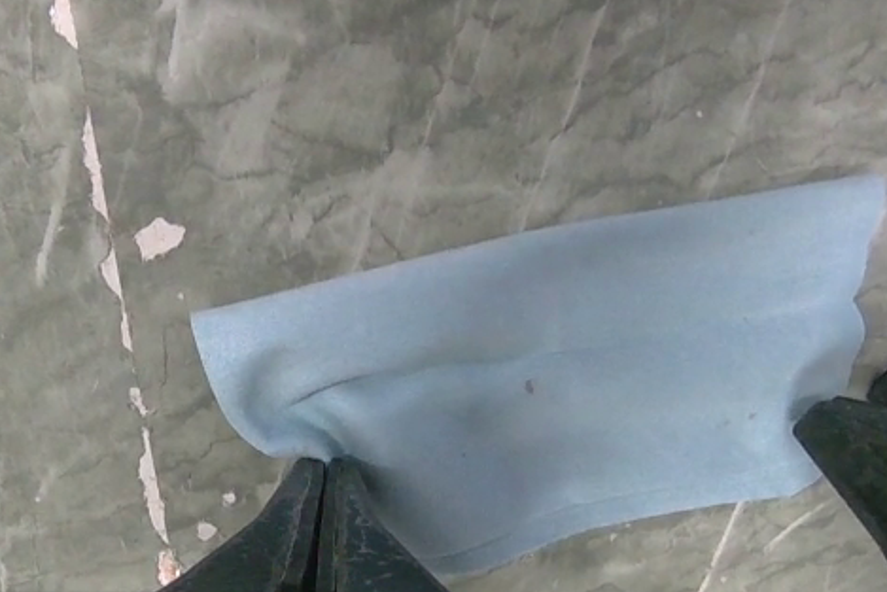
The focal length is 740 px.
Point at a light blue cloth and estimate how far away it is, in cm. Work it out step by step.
Location: (532, 390)
Endpoints: (279, 455), (859, 314)
Apparent size = √((859 - 279)² + (455 - 314)²) = 597 px
True size ≈ 12.7 cm
Depth = focal length × true size / apparent size = 740 × 12.7 / 597 = 15.7 cm
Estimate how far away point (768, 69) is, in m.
0.140
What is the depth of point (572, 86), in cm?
13.5
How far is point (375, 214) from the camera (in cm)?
13.8
